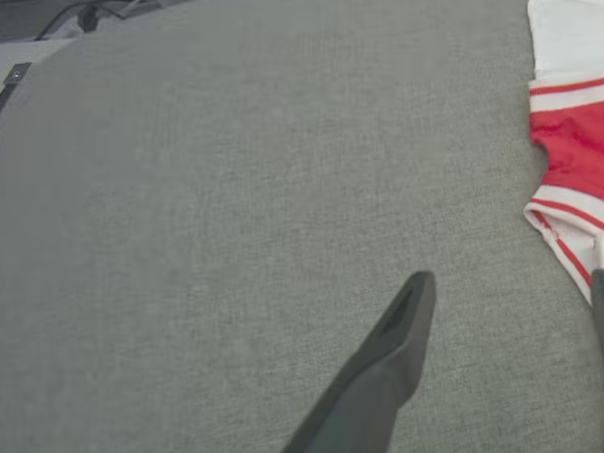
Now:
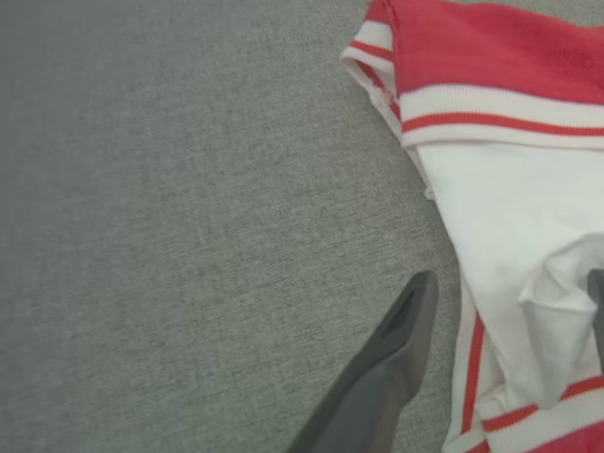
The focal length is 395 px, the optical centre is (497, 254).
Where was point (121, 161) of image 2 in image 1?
[353, 255]
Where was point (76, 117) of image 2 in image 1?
[312, 213]
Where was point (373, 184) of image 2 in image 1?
[544, 292]
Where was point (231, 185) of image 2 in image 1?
[439, 283]
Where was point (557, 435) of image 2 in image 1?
out of view
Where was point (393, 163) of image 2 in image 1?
[559, 276]
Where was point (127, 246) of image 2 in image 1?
[363, 324]
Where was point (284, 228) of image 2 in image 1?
[480, 321]
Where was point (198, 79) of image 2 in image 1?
[407, 192]
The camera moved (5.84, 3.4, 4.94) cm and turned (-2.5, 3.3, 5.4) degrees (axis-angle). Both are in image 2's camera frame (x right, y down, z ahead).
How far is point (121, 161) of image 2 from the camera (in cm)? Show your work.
Same point in image 1: (353, 255)
Lens distortion: too large to triangulate
Depth by eye ≈ 14.2 cm
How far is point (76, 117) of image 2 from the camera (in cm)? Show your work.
Same point in image 1: (312, 213)
Lens distortion: too large to triangulate
Depth by eye ≈ 14.8 cm
